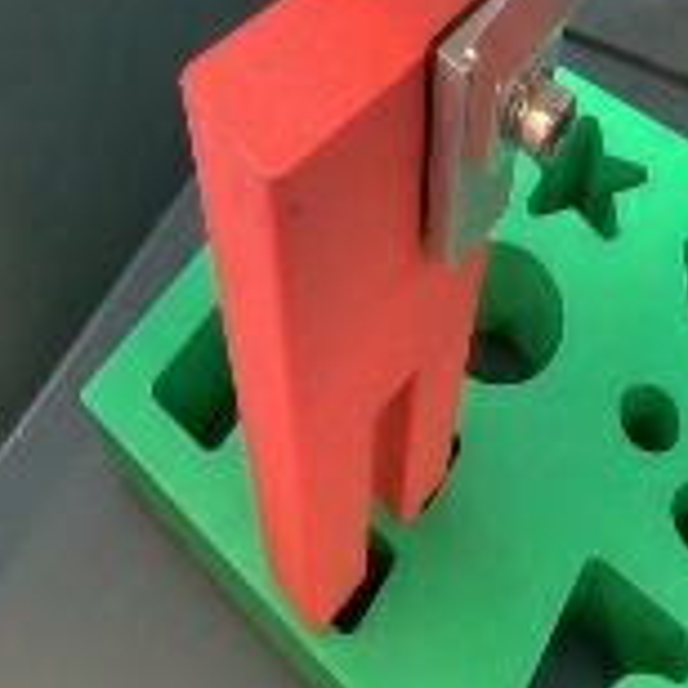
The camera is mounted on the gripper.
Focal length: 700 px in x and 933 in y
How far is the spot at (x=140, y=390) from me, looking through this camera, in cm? It's 26.4 cm away.
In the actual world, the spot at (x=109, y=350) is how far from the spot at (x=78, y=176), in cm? Close to 6.2 cm.
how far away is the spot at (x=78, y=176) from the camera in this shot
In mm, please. It's about 322 mm away.
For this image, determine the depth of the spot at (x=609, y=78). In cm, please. 39.1 cm, roughly.
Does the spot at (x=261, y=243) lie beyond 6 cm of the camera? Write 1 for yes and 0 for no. 1
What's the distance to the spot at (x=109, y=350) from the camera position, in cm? Close to 33.3 cm.
